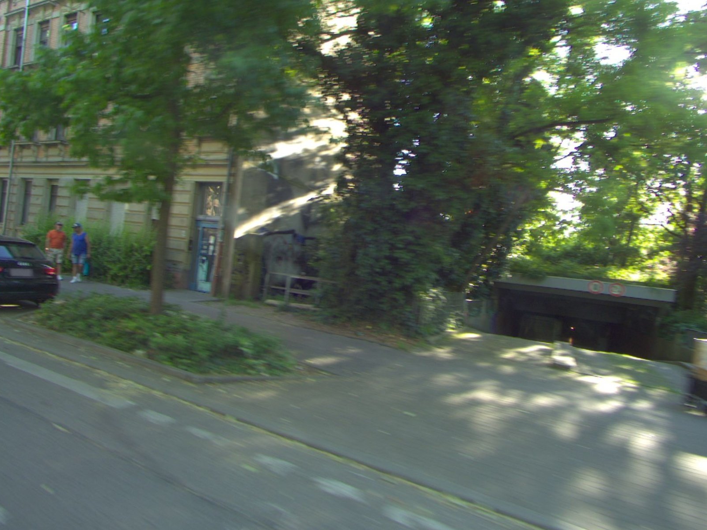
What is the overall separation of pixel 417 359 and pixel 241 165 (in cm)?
839

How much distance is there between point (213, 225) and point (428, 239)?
7.47 m

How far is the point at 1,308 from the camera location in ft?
28.4

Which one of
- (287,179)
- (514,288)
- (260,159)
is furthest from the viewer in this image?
(514,288)

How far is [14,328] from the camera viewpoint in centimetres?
714

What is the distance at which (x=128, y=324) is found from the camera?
648 centimetres

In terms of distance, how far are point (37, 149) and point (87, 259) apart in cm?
901

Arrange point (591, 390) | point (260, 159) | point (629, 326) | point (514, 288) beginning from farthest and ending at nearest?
point (629, 326), point (514, 288), point (591, 390), point (260, 159)

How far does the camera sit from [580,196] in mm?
8952

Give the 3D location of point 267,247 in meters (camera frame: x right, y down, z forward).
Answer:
(-2.97, -0.59, 15.05)

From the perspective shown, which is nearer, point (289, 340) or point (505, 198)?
point (289, 340)

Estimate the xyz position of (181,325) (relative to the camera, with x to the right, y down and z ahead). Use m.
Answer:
(-2.66, 0.90, 6.63)

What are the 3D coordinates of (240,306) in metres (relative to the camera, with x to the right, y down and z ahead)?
(-3.35, 1.19, 12.80)

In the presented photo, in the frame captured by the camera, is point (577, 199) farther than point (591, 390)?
Yes

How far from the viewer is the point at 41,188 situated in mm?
18368

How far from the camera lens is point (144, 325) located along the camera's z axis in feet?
21.4

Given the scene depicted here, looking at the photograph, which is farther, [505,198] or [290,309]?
[505,198]

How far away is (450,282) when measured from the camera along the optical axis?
16114 mm

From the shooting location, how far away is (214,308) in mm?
11609

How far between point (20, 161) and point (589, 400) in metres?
23.2

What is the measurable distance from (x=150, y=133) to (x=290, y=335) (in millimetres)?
4820

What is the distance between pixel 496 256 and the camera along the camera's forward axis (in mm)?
17683

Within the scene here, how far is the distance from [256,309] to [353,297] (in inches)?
128
